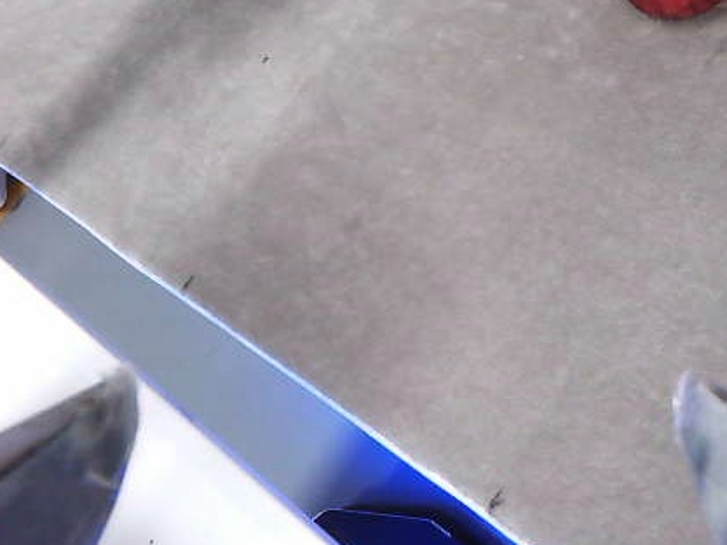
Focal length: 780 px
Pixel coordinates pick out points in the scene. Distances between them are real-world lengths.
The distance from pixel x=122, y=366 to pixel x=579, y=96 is 292 mm.
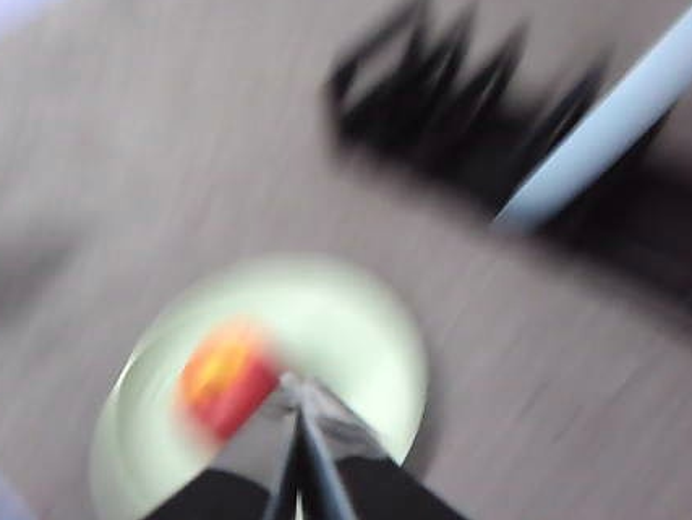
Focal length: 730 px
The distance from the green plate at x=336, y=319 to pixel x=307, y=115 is 233 mm.
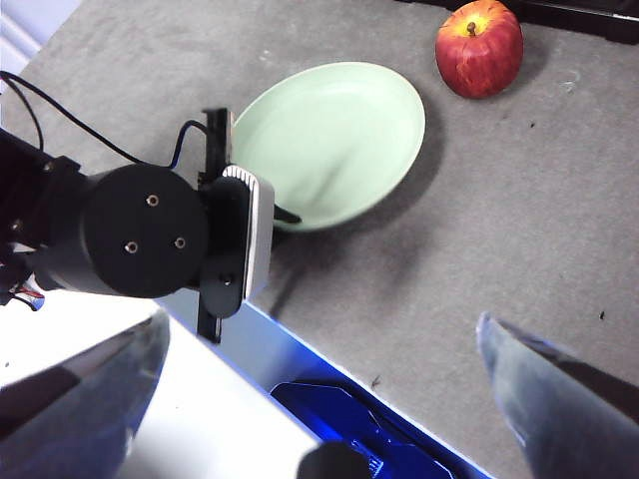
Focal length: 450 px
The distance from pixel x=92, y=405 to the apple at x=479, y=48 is 360 mm.
